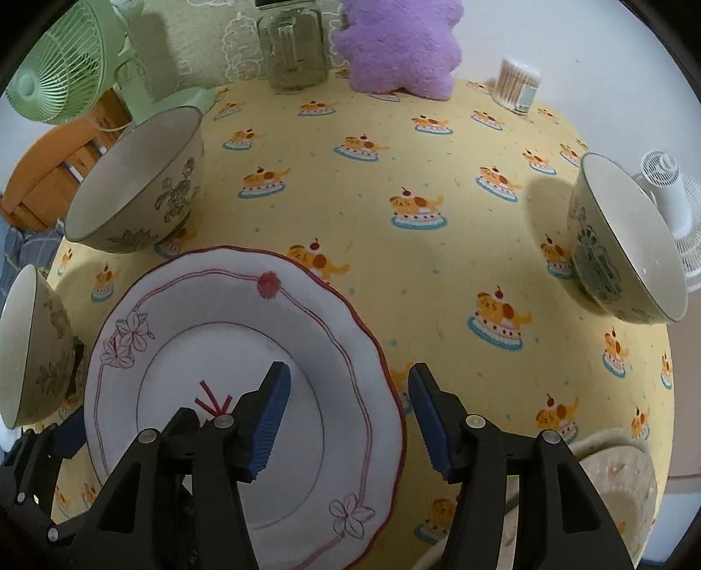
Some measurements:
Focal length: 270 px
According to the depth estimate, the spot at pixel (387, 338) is 0.14 metres from the camera.
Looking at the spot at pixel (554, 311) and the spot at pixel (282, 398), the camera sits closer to the spot at pixel (282, 398).
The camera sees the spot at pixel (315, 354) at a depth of 0.12 metres.
